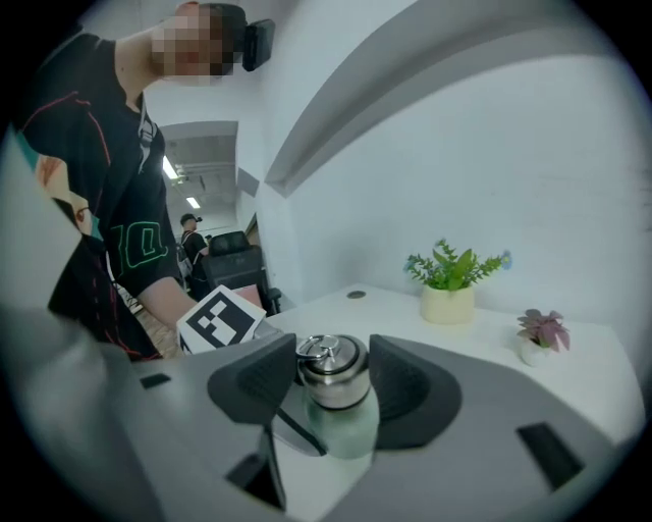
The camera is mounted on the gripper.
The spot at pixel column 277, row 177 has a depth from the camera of 40 inches.
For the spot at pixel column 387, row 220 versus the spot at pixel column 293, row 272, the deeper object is the spot at pixel column 293, row 272.
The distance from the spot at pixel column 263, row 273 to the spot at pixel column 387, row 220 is 46 inches.
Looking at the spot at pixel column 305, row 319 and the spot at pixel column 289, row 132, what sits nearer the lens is the spot at pixel column 305, row 319.
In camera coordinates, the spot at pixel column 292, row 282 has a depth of 47 inches.
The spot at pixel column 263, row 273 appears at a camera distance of 52 inches.
